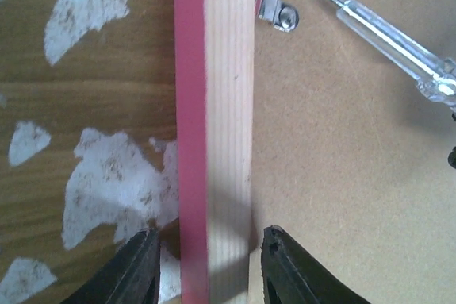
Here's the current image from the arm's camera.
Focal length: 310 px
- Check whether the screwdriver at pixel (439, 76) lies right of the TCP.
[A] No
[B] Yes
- B
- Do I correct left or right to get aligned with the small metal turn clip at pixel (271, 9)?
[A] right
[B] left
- A
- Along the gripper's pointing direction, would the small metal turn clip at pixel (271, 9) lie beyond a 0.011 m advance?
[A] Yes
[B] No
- A
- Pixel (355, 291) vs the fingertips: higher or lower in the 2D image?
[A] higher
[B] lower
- B
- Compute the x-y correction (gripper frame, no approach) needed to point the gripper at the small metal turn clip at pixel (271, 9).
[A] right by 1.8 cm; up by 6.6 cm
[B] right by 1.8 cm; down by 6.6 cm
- A
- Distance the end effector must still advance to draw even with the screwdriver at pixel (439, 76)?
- 1.7 cm
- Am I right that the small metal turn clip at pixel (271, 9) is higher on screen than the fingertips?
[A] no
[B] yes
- B
